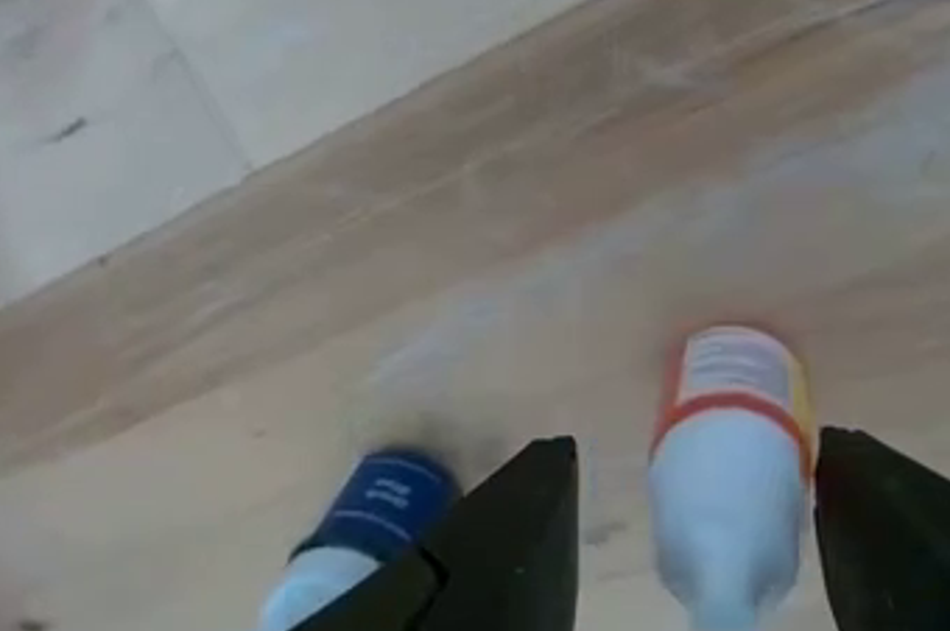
**Question:** Moving a pointer rightward across the image, is the small orange-banded bottle at (739,425) reached after the small blue-capped bottle at (403,492)?
**Answer:** yes

**Question:** In 'from the camera, the small blue-capped bottle at (403,492) is on the ___ of the small orange-banded bottle at (739,425)', which option is incorrect, right or left?
**Answer:** right

